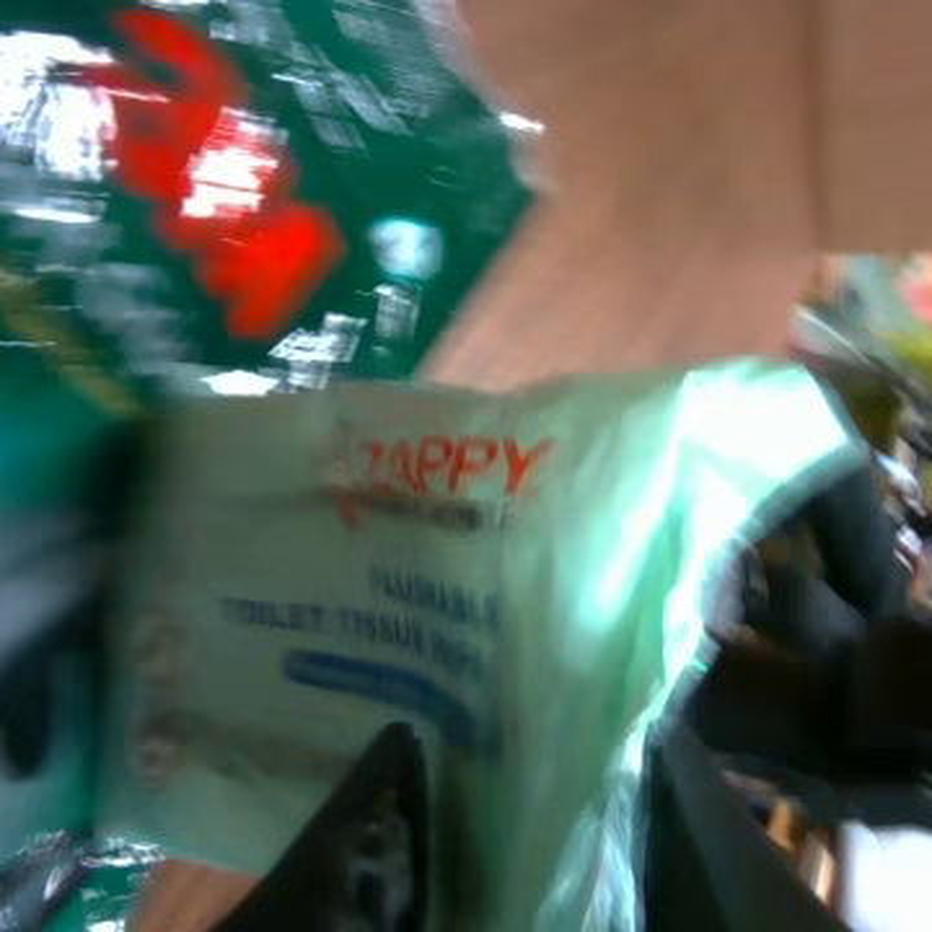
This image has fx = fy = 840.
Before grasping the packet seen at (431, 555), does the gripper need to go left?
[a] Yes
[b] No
a
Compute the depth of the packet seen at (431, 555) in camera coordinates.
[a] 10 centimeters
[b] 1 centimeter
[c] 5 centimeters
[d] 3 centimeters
a
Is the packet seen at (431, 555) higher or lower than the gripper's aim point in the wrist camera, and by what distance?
up: 2 centimeters
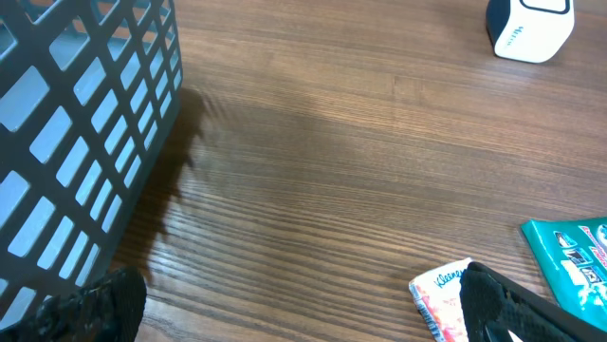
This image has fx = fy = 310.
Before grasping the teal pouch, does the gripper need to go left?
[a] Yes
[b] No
b
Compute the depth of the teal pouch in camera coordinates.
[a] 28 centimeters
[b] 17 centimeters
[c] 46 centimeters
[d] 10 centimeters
a
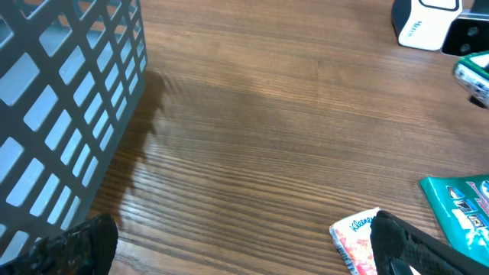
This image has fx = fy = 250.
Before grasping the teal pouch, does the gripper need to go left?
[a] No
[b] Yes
a
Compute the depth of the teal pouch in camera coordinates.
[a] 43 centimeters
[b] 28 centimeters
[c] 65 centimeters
b
